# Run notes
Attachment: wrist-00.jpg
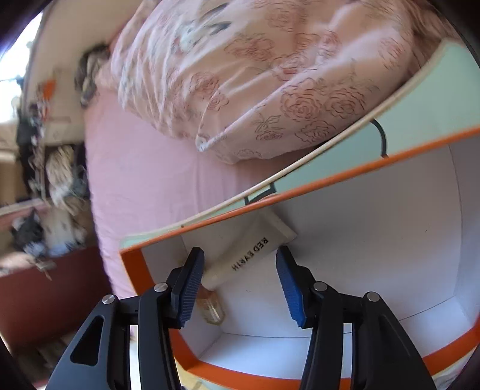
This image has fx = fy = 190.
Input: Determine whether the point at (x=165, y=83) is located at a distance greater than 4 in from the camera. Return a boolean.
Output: True
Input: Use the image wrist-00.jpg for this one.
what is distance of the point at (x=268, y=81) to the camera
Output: 5.2 in.
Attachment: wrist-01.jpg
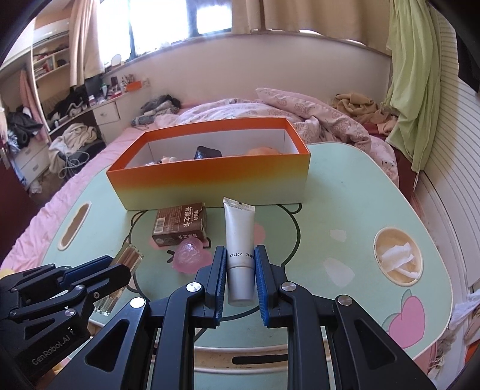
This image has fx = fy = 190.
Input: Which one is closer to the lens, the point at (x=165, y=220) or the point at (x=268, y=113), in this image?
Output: The point at (x=165, y=220).
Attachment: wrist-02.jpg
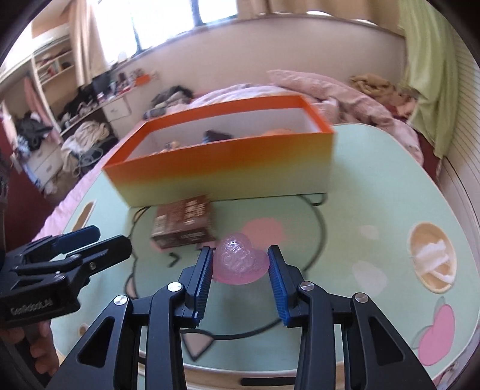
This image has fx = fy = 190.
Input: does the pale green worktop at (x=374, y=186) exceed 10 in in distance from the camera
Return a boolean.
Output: False
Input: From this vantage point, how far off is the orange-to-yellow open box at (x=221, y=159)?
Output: 6.0 in.
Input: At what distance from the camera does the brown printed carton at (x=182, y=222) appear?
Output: 6.0 in.
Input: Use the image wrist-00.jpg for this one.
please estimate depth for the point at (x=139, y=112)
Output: 11.0 in.
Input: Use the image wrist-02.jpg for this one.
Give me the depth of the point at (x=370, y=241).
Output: 5.1 in.
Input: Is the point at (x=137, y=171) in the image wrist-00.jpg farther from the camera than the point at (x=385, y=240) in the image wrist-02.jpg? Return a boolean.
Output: True
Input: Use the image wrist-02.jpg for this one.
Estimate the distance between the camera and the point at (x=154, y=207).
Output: 8.1 in.
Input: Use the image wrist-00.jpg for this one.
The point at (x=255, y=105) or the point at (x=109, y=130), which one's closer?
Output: The point at (x=255, y=105).
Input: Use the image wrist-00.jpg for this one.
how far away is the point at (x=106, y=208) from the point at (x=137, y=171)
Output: 14.1 in.
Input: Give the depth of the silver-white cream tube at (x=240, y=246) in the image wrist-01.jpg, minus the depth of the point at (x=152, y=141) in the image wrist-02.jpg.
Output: -5.9 in.
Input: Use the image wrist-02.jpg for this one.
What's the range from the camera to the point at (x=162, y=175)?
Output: 6.6 in.
